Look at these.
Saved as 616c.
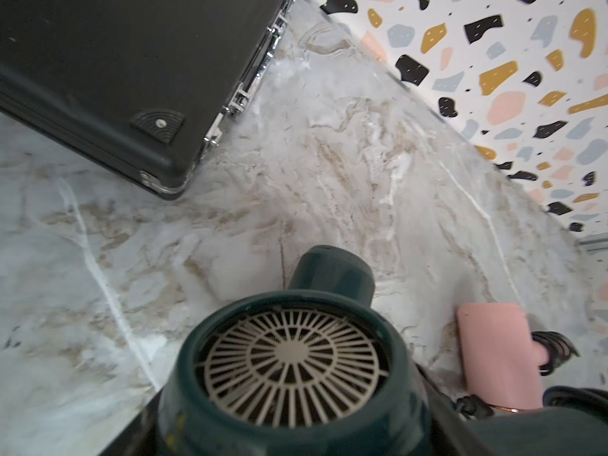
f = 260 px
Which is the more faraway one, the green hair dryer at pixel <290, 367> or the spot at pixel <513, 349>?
the spot at pixel <513, 349>
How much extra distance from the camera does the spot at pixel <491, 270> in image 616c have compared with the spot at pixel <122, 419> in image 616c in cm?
26.1 cm
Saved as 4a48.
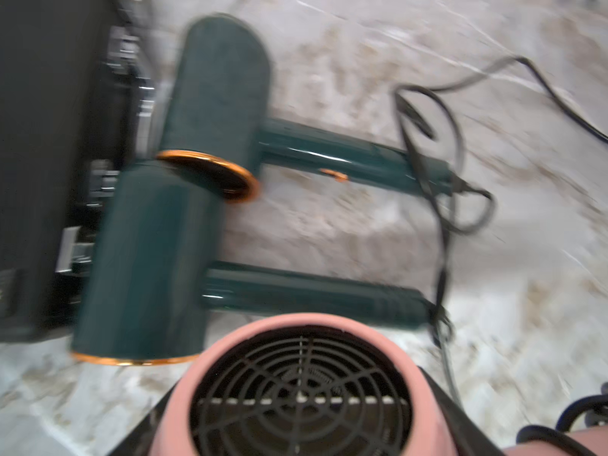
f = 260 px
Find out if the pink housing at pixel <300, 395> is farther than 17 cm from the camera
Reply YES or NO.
NO
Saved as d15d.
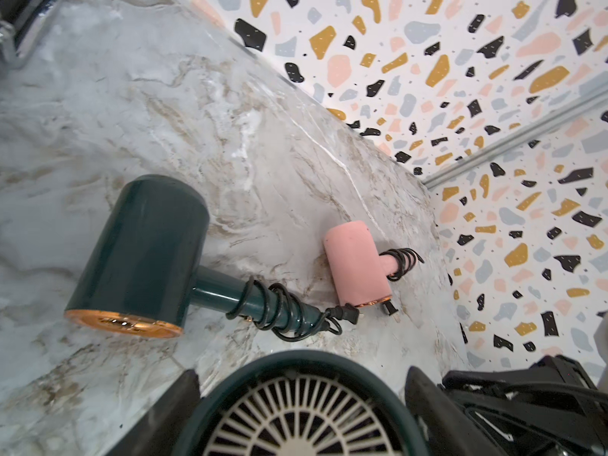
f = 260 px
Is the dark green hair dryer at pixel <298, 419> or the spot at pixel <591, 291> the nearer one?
the dark green hair dryer at pixel <298, 419>
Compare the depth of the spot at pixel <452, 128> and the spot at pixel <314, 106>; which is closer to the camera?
the spot at pixel <314, 106>
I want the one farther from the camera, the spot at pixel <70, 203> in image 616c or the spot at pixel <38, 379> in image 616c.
the spot at pixel <70, 203> in image 616c
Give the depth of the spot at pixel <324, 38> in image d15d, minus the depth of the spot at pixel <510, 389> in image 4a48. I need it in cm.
24.1 cm
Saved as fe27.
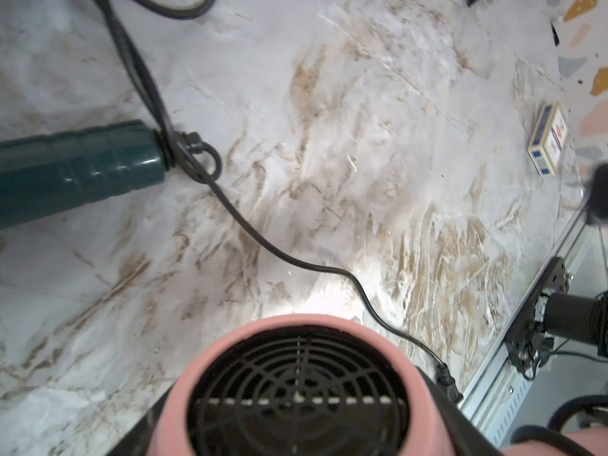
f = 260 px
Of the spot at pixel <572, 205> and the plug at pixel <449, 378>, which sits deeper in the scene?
the spot at pixel <572, 205>
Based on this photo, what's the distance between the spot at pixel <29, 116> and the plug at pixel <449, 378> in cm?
40.6 cm
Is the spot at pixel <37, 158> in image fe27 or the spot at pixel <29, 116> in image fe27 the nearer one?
the spot at pixel <37, 158> in image fe27
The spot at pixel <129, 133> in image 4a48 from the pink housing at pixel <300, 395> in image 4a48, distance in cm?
23.5 cm
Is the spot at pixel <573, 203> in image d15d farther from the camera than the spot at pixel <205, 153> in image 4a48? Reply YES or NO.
YES
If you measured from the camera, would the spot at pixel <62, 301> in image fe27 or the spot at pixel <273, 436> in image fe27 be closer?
the spot at pixel <273, 436> in image fe27
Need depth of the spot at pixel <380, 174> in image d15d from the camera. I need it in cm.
62.0 cm
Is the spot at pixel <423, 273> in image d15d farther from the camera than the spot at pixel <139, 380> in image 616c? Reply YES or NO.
YES
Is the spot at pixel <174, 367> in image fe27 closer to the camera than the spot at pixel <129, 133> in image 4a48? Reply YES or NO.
YES
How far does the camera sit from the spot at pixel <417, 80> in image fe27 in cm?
27.9 cm
